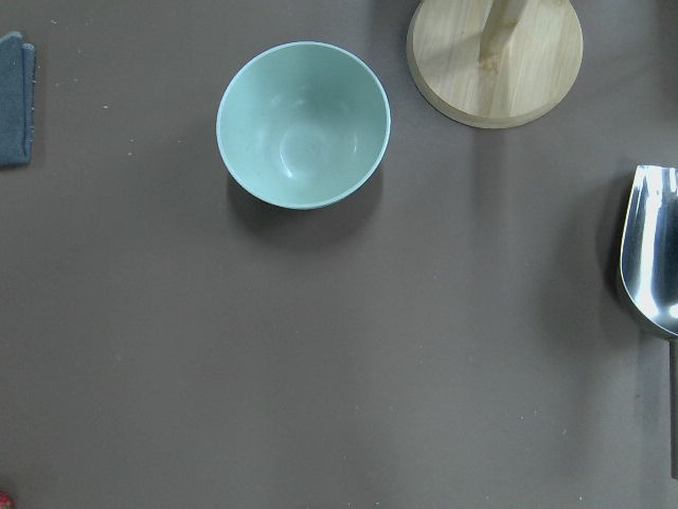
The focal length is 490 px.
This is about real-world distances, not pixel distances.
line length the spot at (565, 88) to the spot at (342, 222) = 22.1 centimetres
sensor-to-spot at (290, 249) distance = 42.0 centimetres
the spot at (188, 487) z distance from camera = 39.6 centimetres
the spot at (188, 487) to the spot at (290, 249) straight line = 21.0 centimetres
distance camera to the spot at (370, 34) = 44.5 centimetres
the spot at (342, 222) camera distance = 42.0 centimetres
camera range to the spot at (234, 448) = 39.8 centimetres
